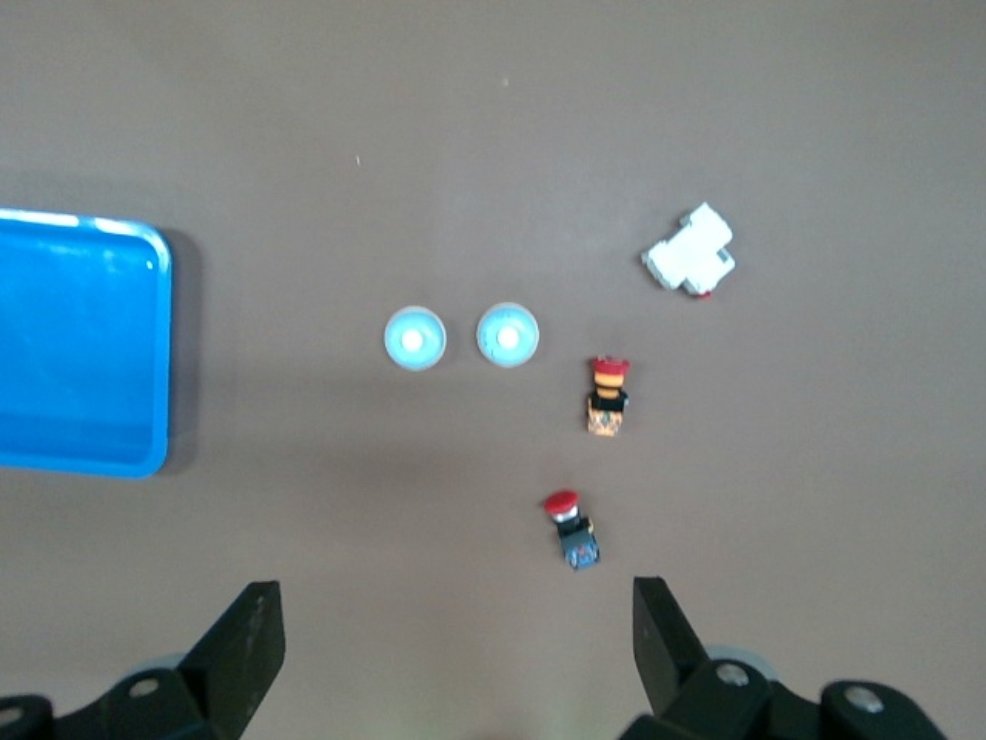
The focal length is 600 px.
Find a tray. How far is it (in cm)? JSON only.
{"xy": [83, 278], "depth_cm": 61.9}
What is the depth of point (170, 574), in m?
0.67
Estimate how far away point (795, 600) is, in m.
0.67
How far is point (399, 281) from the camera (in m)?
0.62
